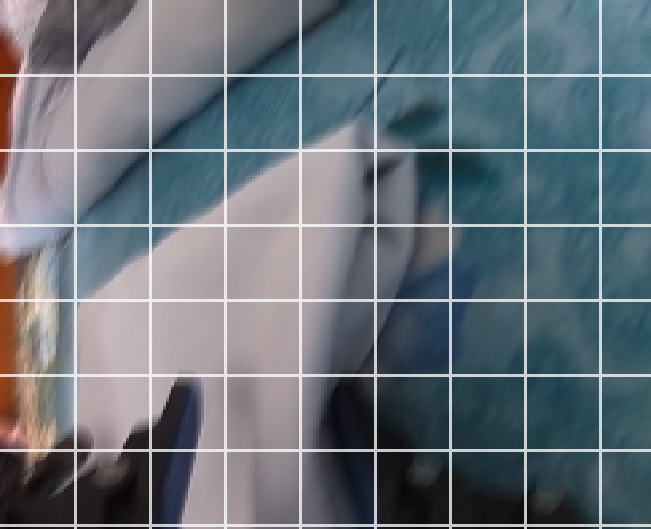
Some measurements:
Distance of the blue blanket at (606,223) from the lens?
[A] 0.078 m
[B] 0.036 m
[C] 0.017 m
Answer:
[A] 0.078 m
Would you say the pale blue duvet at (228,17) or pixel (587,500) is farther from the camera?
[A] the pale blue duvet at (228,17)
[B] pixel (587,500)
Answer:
[A] the pale blue duvet at (228,17)
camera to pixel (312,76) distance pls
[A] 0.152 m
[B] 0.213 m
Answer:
[A] 0.152 m
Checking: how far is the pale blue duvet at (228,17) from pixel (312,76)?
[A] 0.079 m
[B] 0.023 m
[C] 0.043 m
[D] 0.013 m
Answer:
[C] 0.043 m
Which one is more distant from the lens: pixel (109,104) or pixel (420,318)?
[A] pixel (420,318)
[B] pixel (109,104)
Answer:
[B] pixel (109,104)
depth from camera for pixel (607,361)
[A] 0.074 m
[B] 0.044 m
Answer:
[A] 0.074 m
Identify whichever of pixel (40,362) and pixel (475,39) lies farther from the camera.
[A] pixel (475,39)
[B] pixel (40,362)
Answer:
[B] pixel (40,362)
